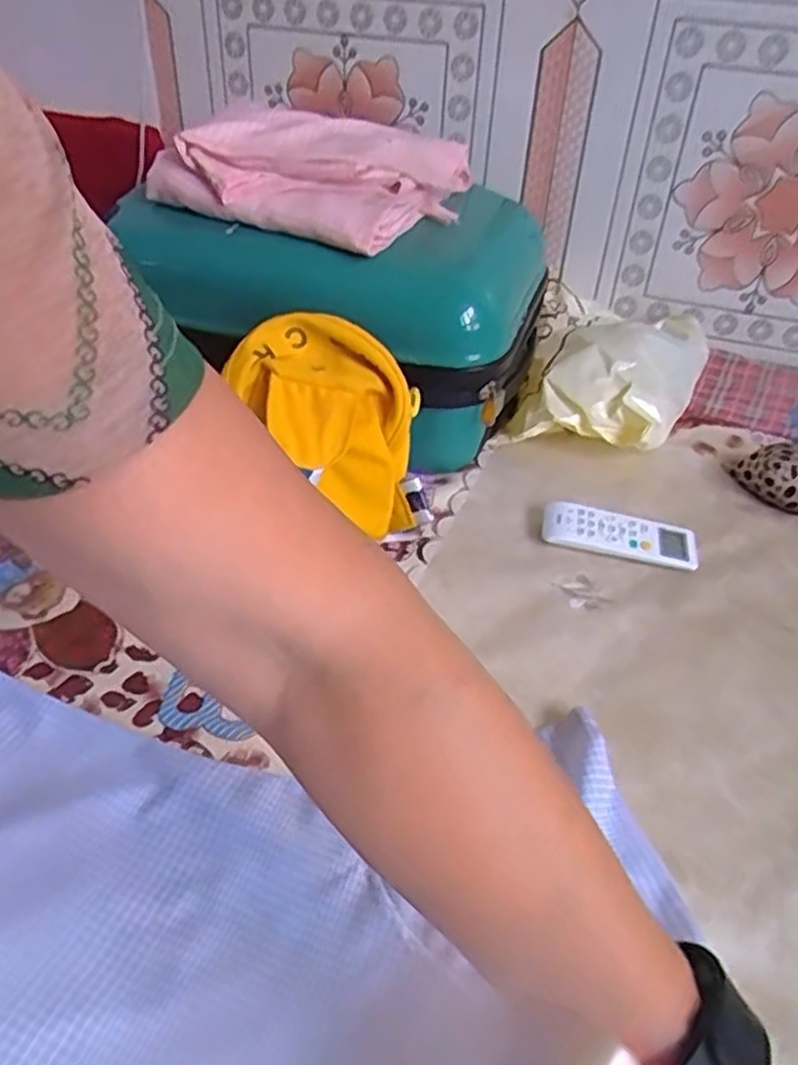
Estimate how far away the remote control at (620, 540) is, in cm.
66.3
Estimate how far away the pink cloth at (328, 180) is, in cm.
68.0
